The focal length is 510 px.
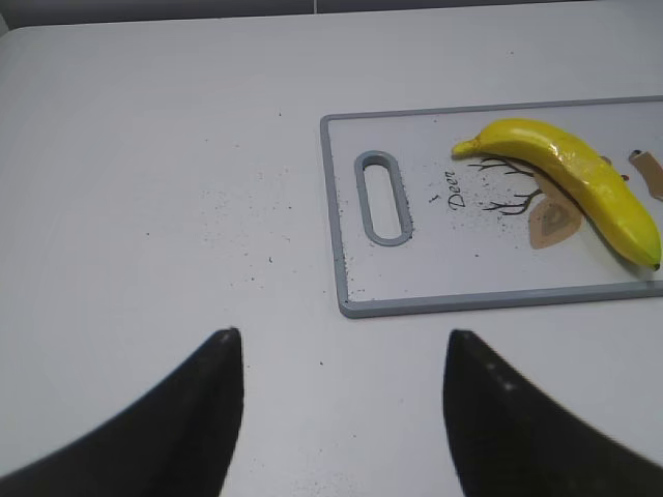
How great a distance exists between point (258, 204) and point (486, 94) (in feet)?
0.895

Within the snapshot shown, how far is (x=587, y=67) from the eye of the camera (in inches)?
22.30

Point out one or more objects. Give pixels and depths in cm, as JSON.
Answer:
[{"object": "board", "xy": [351, 238], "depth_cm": 41.5}]

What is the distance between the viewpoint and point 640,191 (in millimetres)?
446

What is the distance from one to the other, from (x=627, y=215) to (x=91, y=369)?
0.405 meters

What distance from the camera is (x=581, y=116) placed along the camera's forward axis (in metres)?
0.510

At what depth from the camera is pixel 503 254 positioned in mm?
403

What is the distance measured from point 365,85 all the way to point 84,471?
52.4 centimetres

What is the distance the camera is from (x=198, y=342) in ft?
1.192

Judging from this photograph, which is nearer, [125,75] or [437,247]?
[437,247]

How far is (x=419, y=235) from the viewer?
0.416 meters

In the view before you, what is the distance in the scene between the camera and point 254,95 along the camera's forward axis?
537mm

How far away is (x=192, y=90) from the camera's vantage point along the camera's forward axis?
0.542 m

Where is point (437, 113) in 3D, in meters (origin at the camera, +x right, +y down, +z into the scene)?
(0.103, -0.121, 0.513)

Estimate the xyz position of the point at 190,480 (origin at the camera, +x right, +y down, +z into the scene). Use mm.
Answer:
(-23, 39, 82)

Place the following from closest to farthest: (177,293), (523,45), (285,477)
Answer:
(285,477) → (177,293) → (523,45)

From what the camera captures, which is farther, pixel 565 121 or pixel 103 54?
pixel 103 54

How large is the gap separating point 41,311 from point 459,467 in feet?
1.189
